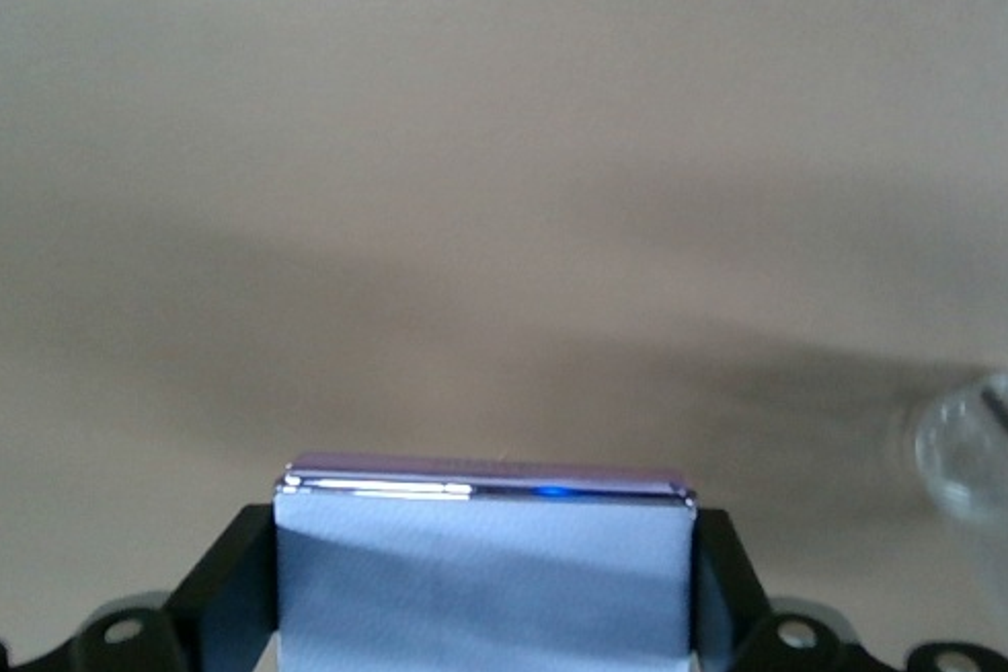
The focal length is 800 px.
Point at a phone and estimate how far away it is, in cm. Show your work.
Location: (483, 584)
Endpoints: (278, 603), (690, 603)
Size in the image = 690 - 278 = 412 px
True size ≈ 7.5 cm
Distance = focal length * true size / size in the image = 800 * 7.5 / 412 = 14.6 cm
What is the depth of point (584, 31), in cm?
28.7
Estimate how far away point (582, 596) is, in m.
0.142
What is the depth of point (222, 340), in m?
0.330
